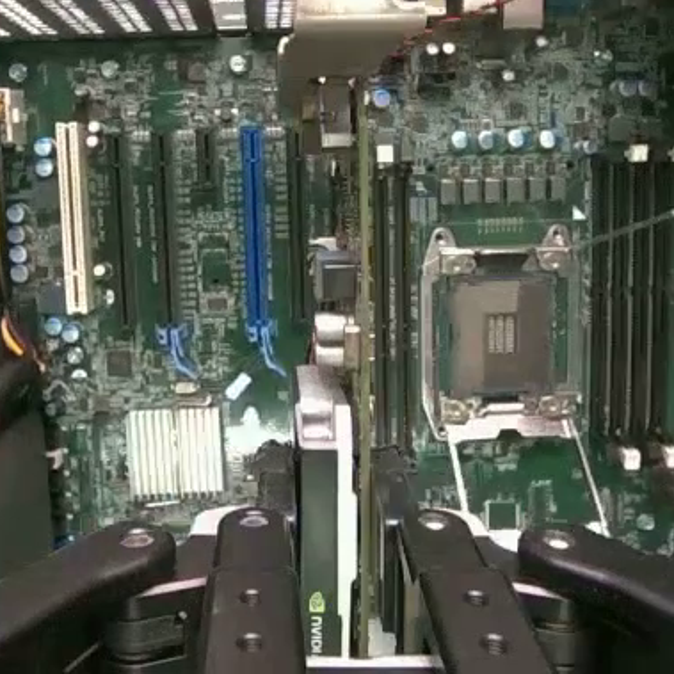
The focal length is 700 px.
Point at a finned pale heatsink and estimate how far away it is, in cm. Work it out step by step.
Location: (176, 452)
Edges: (128, 455), (221, 449)
Size in pixels = √((221 − 128)² + (455 − 449)²) = 93 px
Real size ≈ 4.5 cm
Depth = focal length × real size / size in pixels = 700 × 4.5 / 93 = 33.9 cm
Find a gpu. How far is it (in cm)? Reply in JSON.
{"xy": [326, 434], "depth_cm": 14.0}
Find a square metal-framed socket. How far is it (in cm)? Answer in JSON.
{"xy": [498, 337], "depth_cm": 33.9}
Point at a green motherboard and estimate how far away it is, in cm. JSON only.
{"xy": [166, 281], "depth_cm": 33.2}
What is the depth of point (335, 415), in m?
0.142
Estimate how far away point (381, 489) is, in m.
0.129
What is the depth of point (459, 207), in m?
0.334
